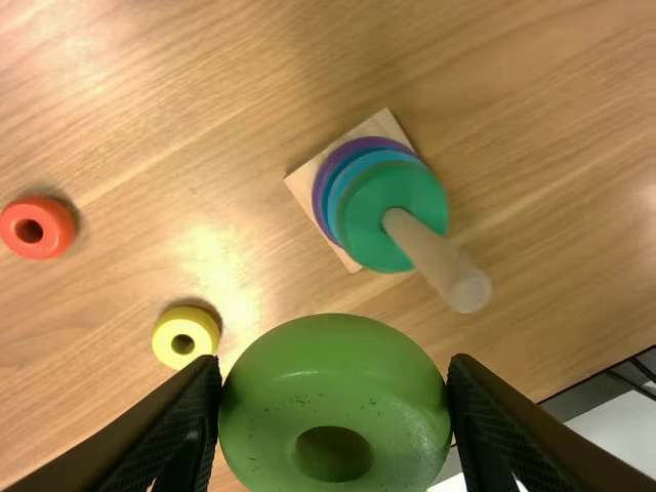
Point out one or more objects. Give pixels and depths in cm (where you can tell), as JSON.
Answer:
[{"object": "peg", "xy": [440, 262], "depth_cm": 13.6}, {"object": "orange ring", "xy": [37, 228]}, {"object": "light green ring", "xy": [328, 385]}]

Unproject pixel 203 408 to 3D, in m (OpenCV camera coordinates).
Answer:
(-0.027, 0.035, 0.084)

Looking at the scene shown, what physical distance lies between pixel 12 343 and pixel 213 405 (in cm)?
30.5

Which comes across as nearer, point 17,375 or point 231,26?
point 231,26

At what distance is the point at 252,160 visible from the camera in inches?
11.00

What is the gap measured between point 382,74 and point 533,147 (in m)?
0.126

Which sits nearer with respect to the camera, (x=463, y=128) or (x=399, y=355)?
(x=399, y=355)

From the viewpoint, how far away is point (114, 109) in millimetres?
261

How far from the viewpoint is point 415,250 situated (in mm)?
156

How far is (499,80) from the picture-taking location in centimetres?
28.0

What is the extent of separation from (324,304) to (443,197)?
0.149 metres

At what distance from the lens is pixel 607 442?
396mm

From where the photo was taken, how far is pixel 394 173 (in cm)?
19.3

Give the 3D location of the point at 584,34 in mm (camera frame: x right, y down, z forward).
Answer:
(176, -146, 276)

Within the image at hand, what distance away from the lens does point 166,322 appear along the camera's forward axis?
0.288m

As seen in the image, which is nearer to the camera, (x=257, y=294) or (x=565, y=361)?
(x=257, y=294)

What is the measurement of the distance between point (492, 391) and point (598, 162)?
12.05 inches

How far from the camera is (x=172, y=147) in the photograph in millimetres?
271
